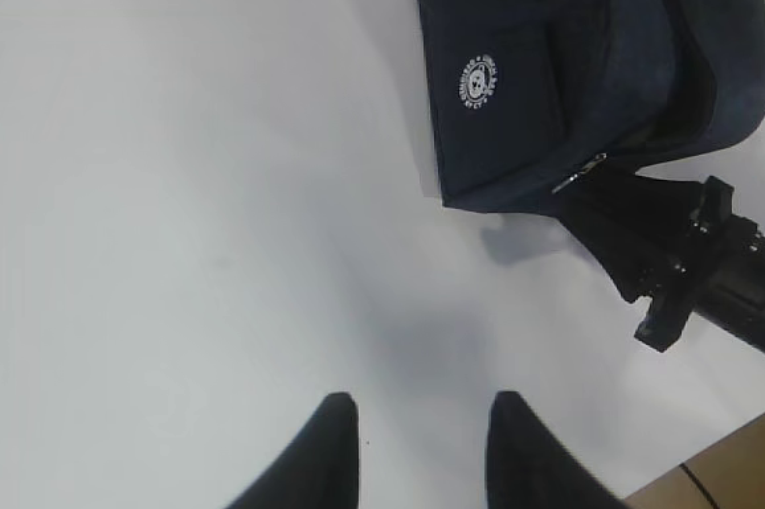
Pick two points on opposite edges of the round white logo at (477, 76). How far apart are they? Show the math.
Physical span ~ 3.0 cm
Edge pixels: (477, 56), (477, 109)
Span in pixels = 109 - 56 = 53 px
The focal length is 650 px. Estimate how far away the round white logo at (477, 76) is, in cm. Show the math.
Distance from the camera = focal length * physical span / span in pixels = 650 * 3.0 / 53 = 36.8 cm
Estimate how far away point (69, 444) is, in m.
0.385
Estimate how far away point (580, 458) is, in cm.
47.3
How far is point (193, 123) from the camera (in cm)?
43.9
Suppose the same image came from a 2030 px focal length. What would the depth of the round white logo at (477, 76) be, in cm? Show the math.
Distance from the camera = focal length * physical span / span in pixels = 2030 * 3.0 / 53 = 114.9 cm
